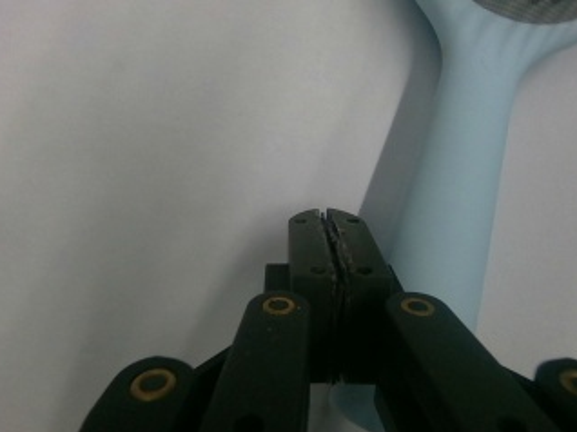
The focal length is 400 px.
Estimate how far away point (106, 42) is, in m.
0.121
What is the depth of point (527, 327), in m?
0.118
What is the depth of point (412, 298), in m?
0.073
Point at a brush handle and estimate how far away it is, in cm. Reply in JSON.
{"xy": [445, 236], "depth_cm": 10.6}
